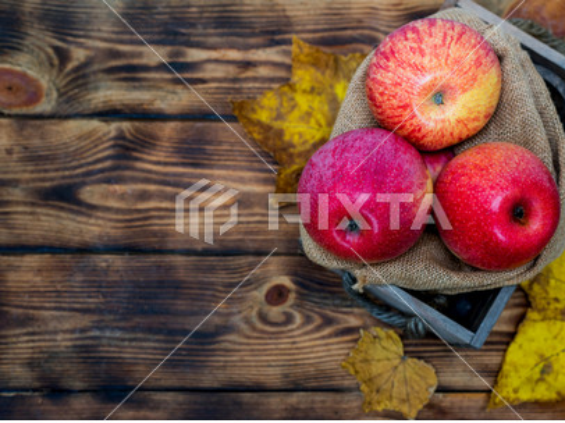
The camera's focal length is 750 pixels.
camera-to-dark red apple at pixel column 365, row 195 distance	42.7cm.
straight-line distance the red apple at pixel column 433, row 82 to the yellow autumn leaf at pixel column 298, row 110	10.8cm.
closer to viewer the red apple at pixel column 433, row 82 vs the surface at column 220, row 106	The red apple at pixel column 433, row 82.
